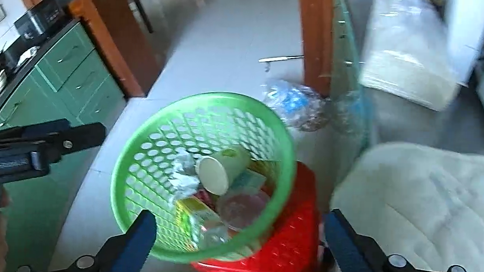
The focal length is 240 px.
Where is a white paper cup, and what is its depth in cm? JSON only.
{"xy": [215, 172], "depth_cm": 40.5}
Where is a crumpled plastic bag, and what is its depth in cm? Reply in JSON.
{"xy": [294, 106], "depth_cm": 115.5}
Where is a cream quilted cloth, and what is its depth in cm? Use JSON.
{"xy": [438, 218], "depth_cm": 15.1}
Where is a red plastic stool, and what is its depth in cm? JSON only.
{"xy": [291, 255], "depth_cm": 45.2}
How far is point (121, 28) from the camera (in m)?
1.24
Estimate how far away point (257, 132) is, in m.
0.39
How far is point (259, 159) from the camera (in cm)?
45.0
